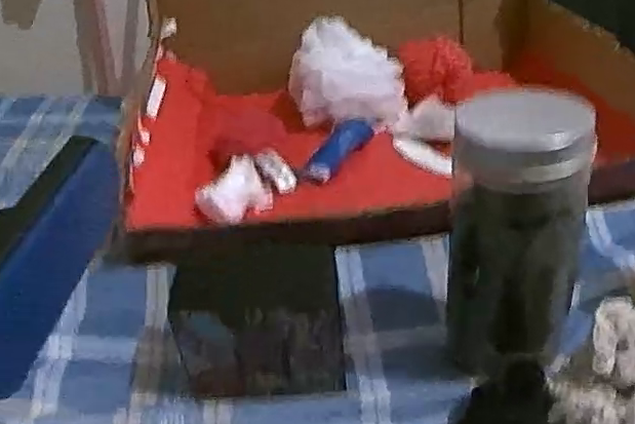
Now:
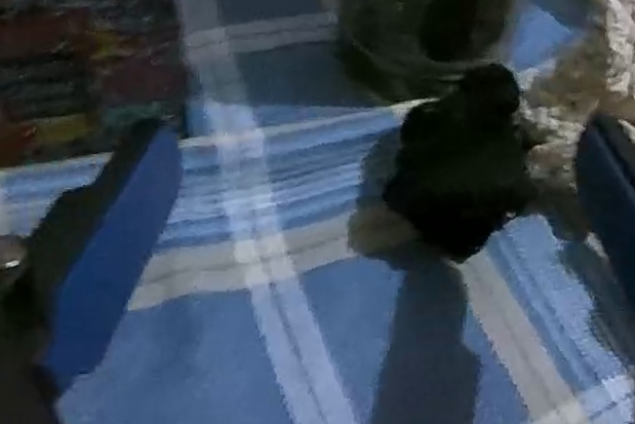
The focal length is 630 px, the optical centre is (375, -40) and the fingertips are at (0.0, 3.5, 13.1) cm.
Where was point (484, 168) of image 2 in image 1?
[513, 415]
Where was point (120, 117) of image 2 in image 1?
[305, 377]
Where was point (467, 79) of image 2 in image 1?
[510, 368]
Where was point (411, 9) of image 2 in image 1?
[484, 326]
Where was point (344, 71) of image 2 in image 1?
[447, 358]
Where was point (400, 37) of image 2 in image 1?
[479, 341]
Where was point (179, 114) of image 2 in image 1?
[340, 379]
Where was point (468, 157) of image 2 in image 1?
[504, 409]
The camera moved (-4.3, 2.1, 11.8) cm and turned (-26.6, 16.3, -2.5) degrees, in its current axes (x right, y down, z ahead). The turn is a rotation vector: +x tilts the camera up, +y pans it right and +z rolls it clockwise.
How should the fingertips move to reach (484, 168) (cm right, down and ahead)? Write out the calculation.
Same point in image 1: (513, 415)
Lens distortion: too large to triangulate
Estimated depth ≈ 13.8 cm
Right of the camera ≈ 2.5 cm
Down from the camera ≈ 4.8 cm
From the fingertips = (right, down, depth) - fingertips = (2.5, 4.8, 13.8) - (0.0, 3.5, 13.1) = (2.5, 1.3, 0.7) cm
If I closed now, would that point be between the fingertips? maybe
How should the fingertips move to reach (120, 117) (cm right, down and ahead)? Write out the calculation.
Same point in image 1: (305, 377)
Lens distortion: too large to triangulate
Estimated depth ≈ 14.0 cm
Right of the camera ≈ -6.2 cm
Down from the camera ≈ 3.8 cm
From the fingertips = (right, down, depth) - fingertips = (-6.2, 3.8, 14.0) - (0.0, 3.5, 13.1) = (-6.2, 0.3, 0.9) cm
If I closed now, would that point be between the fingertips? no
